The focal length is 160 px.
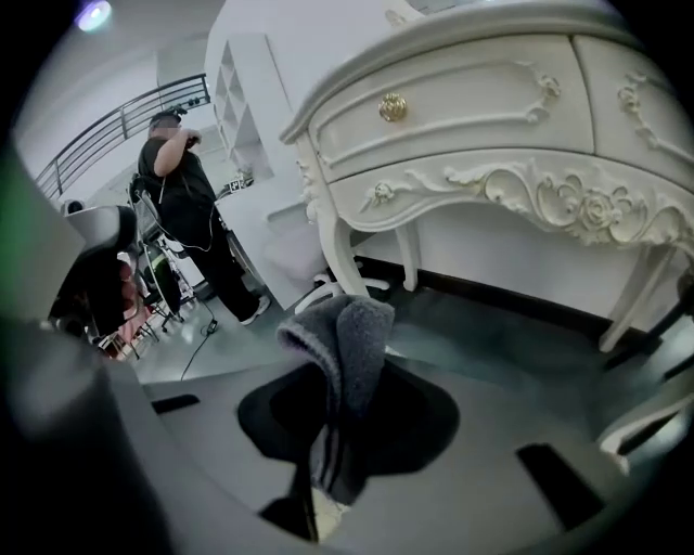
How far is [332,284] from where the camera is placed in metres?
0.87

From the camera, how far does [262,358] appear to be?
77.0 centimetres

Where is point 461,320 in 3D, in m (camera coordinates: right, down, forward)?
(0.469, 0.203, 0.607)

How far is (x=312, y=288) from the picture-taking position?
111.7cm

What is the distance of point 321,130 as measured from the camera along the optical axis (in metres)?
0.21

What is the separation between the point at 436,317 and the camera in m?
0.67

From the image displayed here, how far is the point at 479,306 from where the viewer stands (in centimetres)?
61.4

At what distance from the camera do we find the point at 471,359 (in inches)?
18.74

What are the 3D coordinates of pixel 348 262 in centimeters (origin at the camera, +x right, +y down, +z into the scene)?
(-0.8, -2.8, 45.0)

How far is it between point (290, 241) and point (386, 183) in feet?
1.94

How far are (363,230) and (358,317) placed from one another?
0.731 feet

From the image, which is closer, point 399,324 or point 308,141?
point 308,141

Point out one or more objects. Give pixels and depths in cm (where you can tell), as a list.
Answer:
- person (189,222)
- grey fluffy cloth (346,335): 8.3 cm

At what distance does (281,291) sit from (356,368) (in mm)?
996

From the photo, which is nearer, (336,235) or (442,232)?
(336,235)

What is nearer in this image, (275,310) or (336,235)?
(336,235)

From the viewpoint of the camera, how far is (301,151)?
294 millimetres

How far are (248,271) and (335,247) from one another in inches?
70.98
